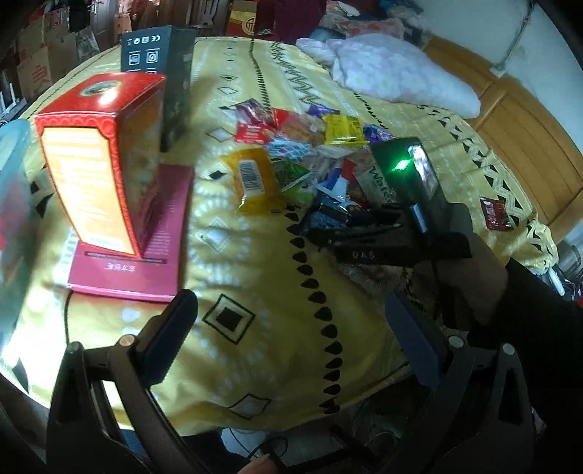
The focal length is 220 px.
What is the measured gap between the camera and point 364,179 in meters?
0.261

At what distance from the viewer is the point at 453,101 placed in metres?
0.595

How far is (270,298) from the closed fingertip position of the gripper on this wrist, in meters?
0.063

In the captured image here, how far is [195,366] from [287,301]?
9.6 centimetres

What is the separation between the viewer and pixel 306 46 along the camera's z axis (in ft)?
2.381

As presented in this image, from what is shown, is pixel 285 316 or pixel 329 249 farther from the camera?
pixel 329 249

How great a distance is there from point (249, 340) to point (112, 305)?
12.0 cm

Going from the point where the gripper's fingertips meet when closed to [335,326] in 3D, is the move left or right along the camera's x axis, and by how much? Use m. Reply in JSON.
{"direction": "right", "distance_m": 0.043}

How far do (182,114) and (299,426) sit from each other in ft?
1.294

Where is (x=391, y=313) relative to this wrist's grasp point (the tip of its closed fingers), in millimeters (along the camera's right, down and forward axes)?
(51, 5, -33)

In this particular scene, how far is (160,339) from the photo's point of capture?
0.070 meters

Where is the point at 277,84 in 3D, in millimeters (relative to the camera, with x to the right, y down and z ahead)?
(-27, -371, 472)

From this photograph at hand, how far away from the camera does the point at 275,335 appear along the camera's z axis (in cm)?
16.9

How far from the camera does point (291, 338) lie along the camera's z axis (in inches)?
6.73

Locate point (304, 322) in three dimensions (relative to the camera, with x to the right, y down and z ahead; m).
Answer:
(0.014, 0.077, 0.182)

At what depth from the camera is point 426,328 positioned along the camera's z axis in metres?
0.072

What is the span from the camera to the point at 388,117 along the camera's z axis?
53.2 centimetres

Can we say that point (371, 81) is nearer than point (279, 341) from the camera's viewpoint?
No

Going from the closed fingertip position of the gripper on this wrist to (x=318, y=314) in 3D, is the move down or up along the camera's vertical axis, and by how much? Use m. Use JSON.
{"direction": "down", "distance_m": 0.037}

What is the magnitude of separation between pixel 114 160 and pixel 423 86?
2.960ft

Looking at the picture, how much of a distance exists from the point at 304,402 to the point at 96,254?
22.2 cm

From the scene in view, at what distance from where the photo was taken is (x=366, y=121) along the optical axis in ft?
1.550

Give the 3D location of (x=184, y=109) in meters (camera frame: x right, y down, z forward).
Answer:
(-0.148, -0.178, 0.263)

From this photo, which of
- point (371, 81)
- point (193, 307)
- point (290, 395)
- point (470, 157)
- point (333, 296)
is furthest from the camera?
point (371, 81)

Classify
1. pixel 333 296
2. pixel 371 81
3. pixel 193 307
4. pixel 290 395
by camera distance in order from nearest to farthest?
pixel 193 307 < pixel 290 395 < pixel 333 296 < pixel 371 81

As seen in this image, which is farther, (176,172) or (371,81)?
(371,81)

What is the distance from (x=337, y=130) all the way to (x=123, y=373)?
1.292 feet
